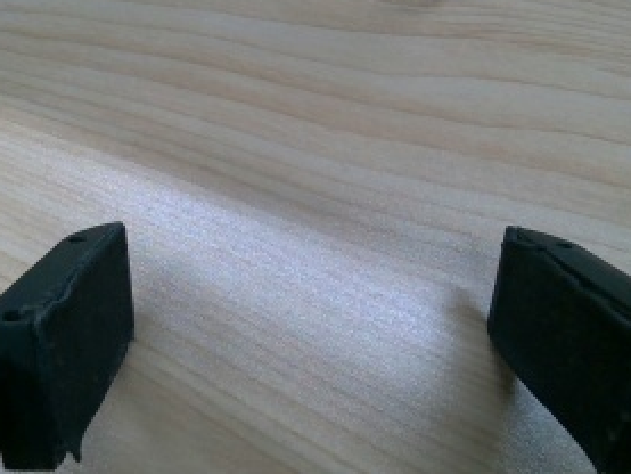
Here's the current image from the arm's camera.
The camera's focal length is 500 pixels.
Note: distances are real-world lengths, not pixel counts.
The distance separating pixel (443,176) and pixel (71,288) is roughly 9.0 centimetres.
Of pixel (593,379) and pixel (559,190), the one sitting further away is pixel (559,190).
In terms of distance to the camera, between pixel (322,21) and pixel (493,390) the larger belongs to pixel (322,21).
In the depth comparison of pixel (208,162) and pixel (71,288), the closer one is pixel (71,288).
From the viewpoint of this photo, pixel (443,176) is 12.5 centimetres away.
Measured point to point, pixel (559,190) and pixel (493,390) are 5.4 centimetres apart.
